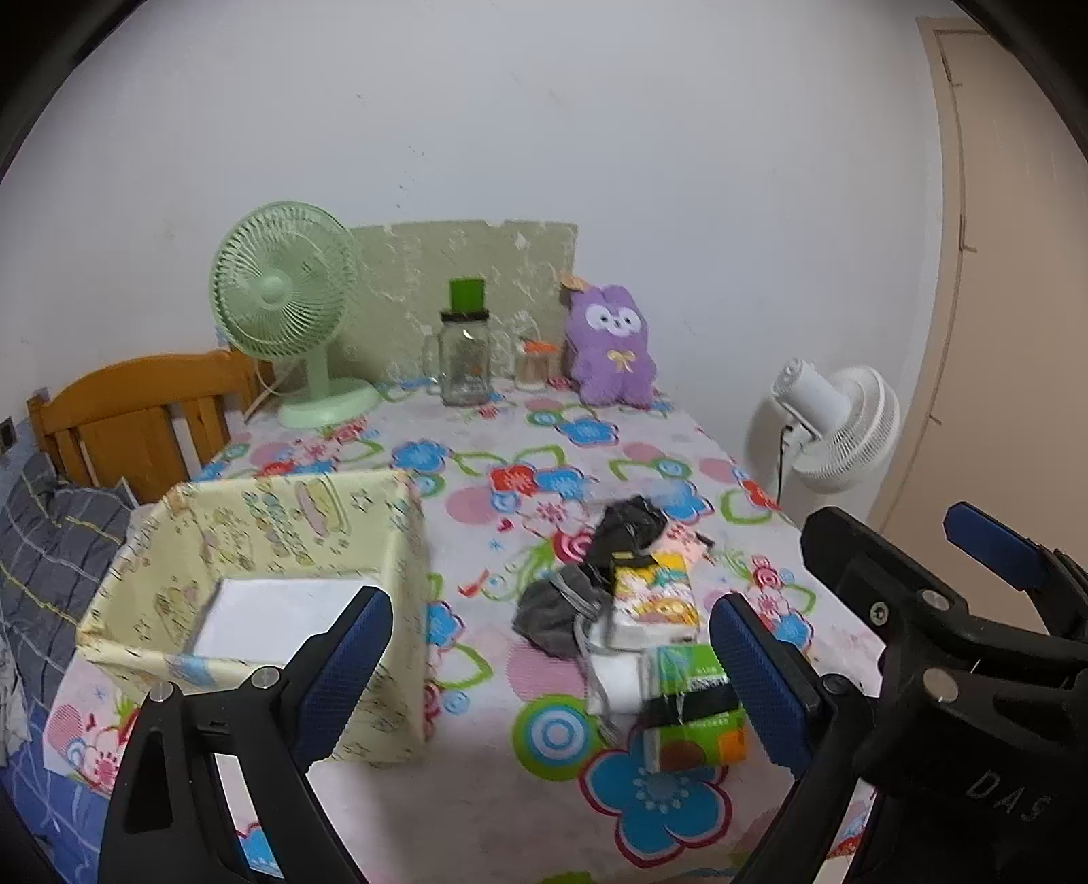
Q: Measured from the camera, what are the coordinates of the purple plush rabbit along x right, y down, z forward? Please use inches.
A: (3.9, -6.5, 24.4)
